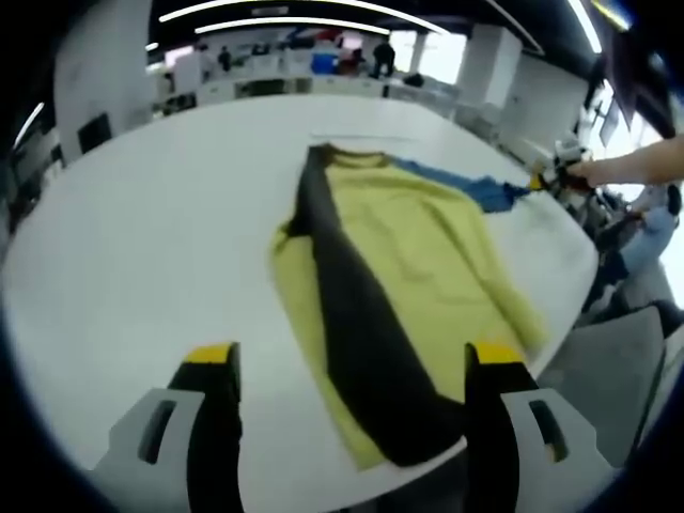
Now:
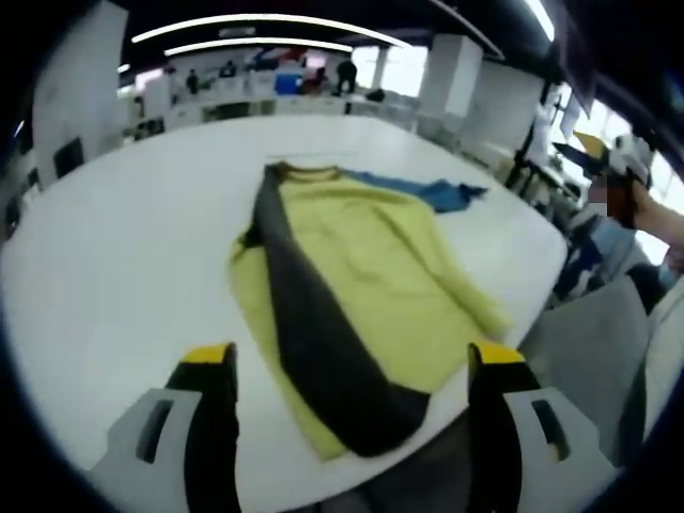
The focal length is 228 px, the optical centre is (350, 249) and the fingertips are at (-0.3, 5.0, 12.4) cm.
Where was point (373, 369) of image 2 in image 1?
[421, 377]
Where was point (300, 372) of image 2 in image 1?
[344, 375]
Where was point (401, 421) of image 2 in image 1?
[442, 433]
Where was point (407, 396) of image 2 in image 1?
[451, 408]
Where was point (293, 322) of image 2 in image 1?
[342, 321]
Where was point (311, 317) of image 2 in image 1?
[363, 322]
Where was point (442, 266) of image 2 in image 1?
[490, 271]
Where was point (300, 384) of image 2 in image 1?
[342, 388]
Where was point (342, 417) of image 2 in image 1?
[385, 426]
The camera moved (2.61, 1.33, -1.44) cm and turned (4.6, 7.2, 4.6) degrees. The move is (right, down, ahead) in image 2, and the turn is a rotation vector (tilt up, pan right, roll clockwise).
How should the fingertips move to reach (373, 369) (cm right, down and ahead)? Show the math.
Match in image 1: (421, 377)
Lens distortion: too large to triangulate
Depth by eye ~ 15.6 cm
Right of the camera ~ 1.7 cm
Down from the camera ~ 9.1 cm
Offset = (right, down, depth) - fingertips = (1.7, 9.1, 15.6) - (-0.3, 5.0, 12.4) = (2.0, 4.1, 3.2) cm
Between the fingers? no
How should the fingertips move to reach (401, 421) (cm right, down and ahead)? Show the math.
Match in image 1: (442, 433)
Lens distortion: too large to triangulate
Depth by eye ~ 13.0 cm
Right of the camera ~ 3.7 cm
Down from the camera ~ 12.8 cm
Offset = (right, down, depth) - fingertips = (3.7, 12.8, 13.0) - (-0.3, 5.0, 12.4) = (4.0, 7.8, 0.6) cm
Between the fingers? no
